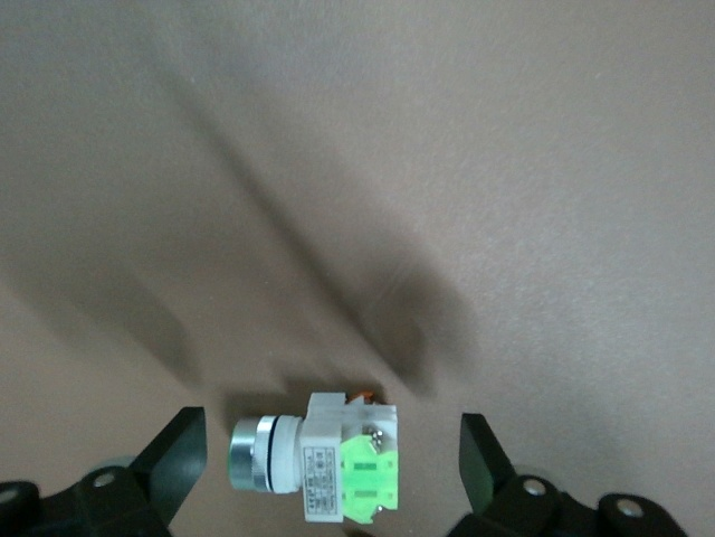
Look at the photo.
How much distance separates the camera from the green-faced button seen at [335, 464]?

Around 0.146 m.

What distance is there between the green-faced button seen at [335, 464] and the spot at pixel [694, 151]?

Around 0.159 m.

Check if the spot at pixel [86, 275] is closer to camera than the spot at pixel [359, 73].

No.

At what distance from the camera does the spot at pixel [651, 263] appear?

Around 0.153 m.

